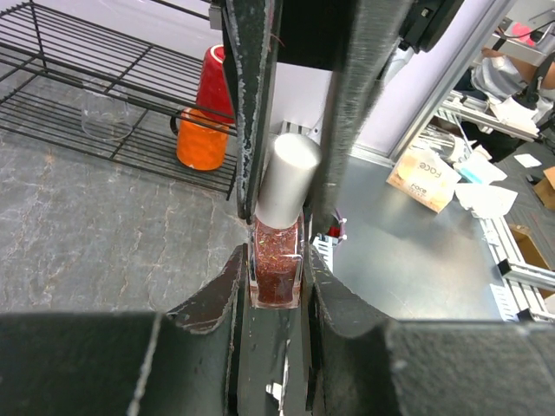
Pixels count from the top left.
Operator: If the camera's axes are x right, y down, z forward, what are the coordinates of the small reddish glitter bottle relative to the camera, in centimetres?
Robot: (-0.2, 1.2, 12.1)
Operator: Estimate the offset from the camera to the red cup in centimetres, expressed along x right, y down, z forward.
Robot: (-10.2, -16.7, 50.1)
